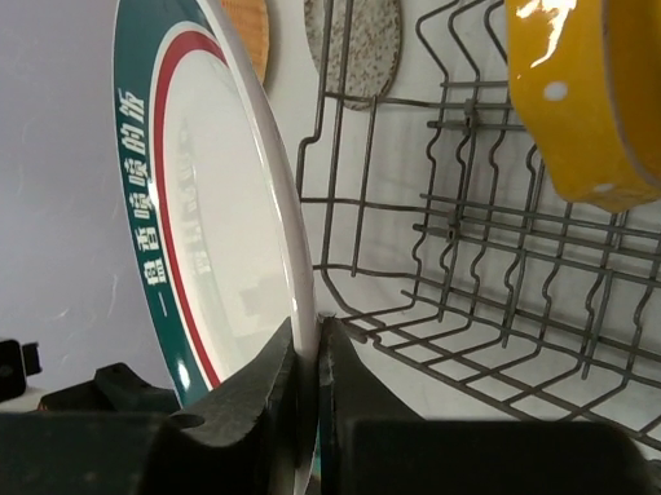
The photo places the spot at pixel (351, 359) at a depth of 11 cm.
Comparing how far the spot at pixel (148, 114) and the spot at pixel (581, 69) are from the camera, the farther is the spot at pixel (148, 114).
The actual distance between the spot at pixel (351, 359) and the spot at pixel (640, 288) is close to 26 cm.
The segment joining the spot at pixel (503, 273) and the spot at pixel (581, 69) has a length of 23 cm.
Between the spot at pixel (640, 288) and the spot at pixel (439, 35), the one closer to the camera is the spot at pixel (640, 288).
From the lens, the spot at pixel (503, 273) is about 37 cm away.
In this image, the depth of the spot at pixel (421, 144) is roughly 43 cm.
